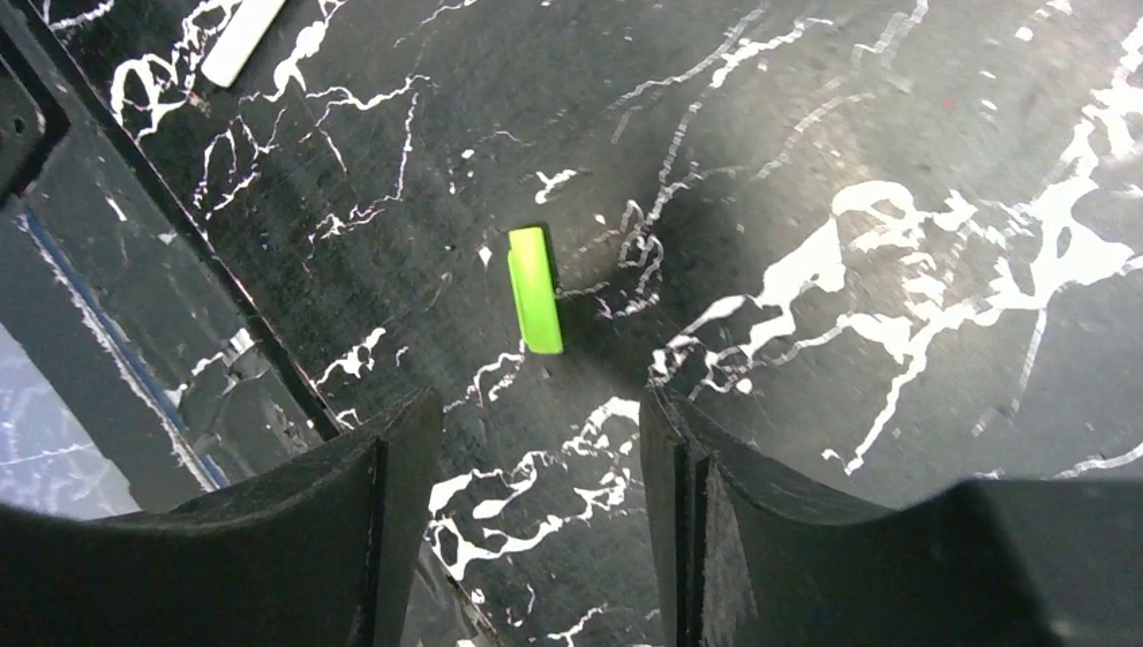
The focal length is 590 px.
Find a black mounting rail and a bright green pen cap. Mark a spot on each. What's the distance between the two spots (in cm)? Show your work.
Black mounting rail: pixel (82, 271), depth ≈ 26.1 cm
Bright green pen cap: pixel (537, 290), depth ≈ 19.4 cm
Offset in the image plane ≈ 21.0 cm
Depth offset = 26.1 - 19.4 = 6.7 cm
Straight-line distance = sqrt(offset in the image plane^2 + depth offset^2) = sqrt(21.0^2 + 6.7^2) = 22.0 cm
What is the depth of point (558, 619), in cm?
23.3
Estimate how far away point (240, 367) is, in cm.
24.9
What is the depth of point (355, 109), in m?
0.204
